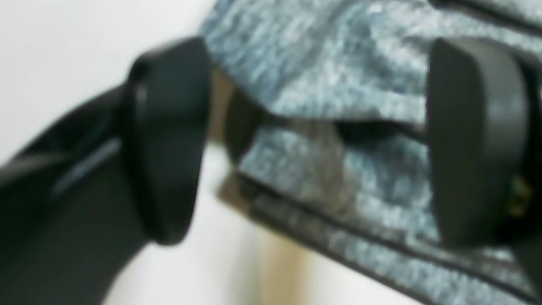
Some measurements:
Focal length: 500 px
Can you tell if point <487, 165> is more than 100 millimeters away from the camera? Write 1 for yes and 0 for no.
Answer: 0
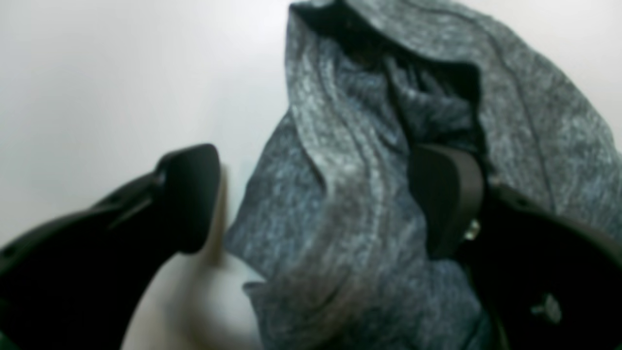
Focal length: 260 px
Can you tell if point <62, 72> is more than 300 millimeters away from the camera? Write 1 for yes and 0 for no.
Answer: 0
